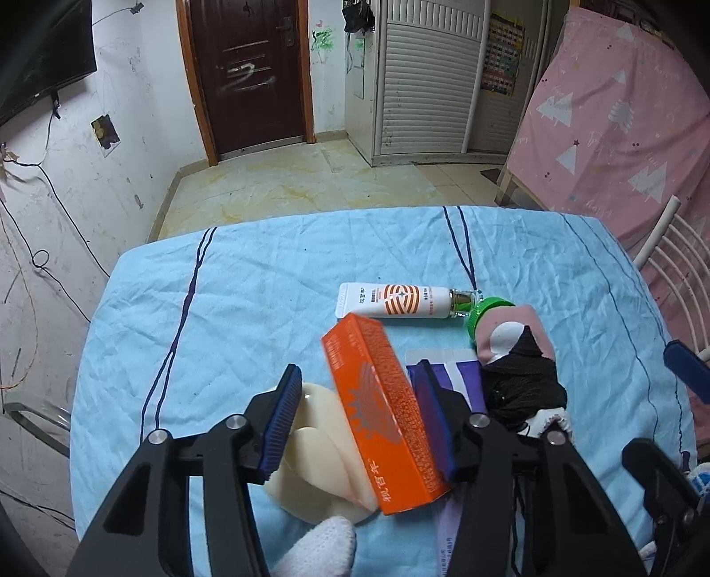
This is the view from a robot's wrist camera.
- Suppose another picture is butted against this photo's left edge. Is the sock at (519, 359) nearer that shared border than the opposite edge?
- no
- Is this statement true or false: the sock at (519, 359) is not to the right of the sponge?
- false
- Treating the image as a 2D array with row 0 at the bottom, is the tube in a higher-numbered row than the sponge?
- yes
